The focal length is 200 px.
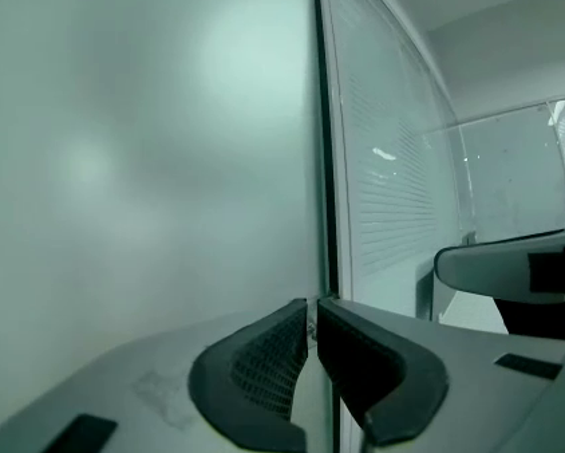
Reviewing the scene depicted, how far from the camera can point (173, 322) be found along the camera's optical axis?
0.672 ft

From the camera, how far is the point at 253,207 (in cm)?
26.4

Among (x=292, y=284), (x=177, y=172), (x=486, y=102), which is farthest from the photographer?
(x=486, y=102)

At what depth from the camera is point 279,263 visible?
0.287m

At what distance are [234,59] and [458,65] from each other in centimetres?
323.2

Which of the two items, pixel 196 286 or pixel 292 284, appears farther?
pixel 292 284

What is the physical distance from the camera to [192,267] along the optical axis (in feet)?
0.720

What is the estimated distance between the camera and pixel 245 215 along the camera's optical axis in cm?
25.8

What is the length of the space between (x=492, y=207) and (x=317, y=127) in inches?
103.77

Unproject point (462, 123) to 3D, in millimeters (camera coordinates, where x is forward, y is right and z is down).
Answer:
(1723, 2219, -1238)

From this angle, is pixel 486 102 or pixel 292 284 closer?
pixel 292 284

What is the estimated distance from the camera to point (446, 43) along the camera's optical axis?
1540 mm

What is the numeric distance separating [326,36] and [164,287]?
0.548 m

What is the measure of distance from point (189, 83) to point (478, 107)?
303.6 centimetres

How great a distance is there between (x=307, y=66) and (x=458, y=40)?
3275 mm

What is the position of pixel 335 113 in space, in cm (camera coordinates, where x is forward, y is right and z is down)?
(33.3, 9.6, -21.2)

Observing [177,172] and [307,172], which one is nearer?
[177,172]

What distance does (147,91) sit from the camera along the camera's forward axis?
0.181 meters

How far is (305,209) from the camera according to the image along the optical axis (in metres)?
0.317

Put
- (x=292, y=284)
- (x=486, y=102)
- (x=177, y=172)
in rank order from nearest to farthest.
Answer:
(x=177, y=172), (x=292, y=284), (x=486, y=102)

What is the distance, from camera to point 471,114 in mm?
1592

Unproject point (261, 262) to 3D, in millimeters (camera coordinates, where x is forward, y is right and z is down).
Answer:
(271, -28, 47)

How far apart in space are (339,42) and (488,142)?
259.1 centimetres
